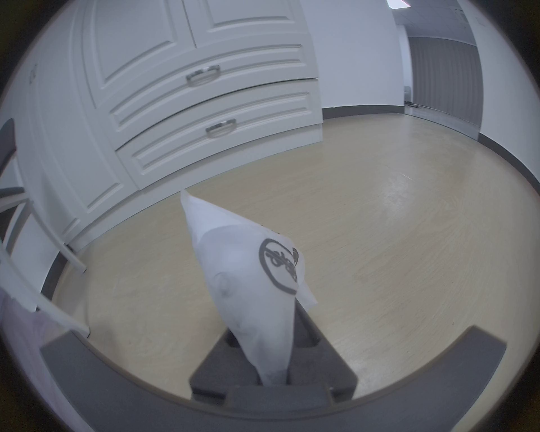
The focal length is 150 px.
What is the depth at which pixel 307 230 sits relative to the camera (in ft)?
0.806

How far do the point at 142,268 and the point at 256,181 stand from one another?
0.378 m

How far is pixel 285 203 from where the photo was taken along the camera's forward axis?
12.40 inches

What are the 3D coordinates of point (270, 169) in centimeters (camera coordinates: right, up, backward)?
(0.1, 15.4, -46.6)

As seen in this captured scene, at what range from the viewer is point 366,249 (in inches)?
7.48

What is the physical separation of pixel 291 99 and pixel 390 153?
1.325 ft

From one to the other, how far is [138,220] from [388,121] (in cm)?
165.2

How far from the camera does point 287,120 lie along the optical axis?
0.485m

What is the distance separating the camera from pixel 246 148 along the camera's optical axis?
51.9 cm

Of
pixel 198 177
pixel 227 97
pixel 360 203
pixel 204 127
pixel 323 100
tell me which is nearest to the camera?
pixel 360 203

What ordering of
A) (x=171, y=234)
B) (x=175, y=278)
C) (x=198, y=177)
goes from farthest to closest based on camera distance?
(x=198, y=177)
(x=171, y=234)
(x=175, y=278)

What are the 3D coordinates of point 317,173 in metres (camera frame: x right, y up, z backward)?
(0.130, 0.119, -0.382)

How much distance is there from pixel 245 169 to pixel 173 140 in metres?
0.278

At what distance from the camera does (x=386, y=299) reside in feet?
0.435

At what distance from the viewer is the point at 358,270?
0.171m

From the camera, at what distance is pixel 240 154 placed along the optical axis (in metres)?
0.528

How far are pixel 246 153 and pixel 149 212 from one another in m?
0.452

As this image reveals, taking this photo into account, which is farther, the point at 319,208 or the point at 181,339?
the point at 319,208

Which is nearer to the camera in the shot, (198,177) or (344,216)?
(344,216)

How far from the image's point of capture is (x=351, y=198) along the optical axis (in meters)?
0.277

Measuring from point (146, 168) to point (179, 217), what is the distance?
0.879ft

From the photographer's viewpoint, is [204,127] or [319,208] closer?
[319,208]

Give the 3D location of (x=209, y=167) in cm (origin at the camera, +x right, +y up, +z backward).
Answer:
(-23.1, 19.0, -52.0)
